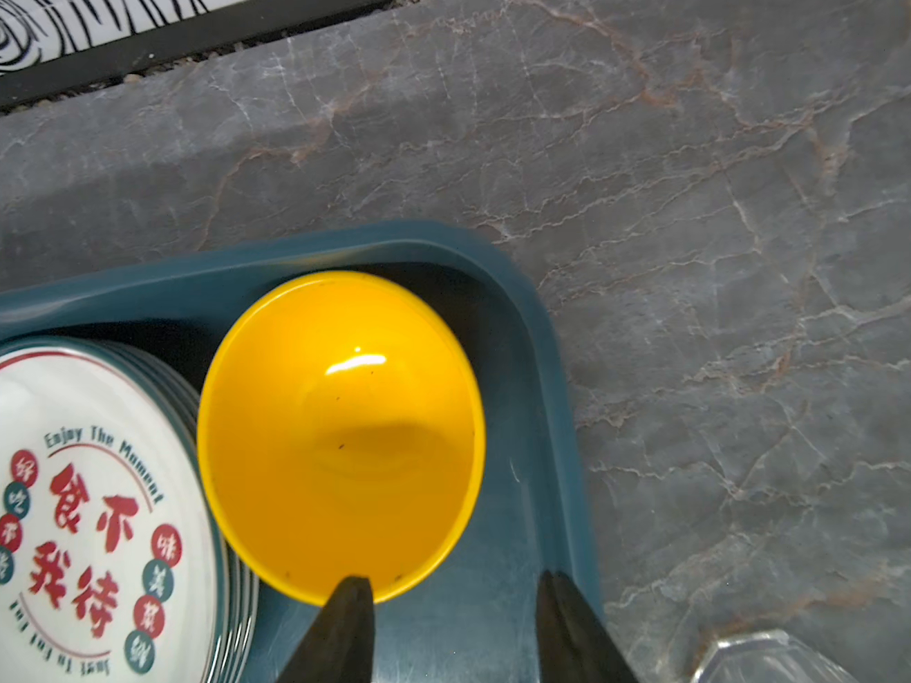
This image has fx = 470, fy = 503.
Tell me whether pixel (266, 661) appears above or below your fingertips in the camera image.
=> below
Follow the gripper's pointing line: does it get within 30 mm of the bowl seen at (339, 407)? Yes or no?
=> no
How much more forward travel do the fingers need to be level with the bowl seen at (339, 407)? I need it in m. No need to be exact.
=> approx. 0.10 m
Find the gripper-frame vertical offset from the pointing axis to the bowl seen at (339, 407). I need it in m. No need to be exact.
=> 0.03 m down
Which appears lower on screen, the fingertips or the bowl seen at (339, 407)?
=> the fingertips
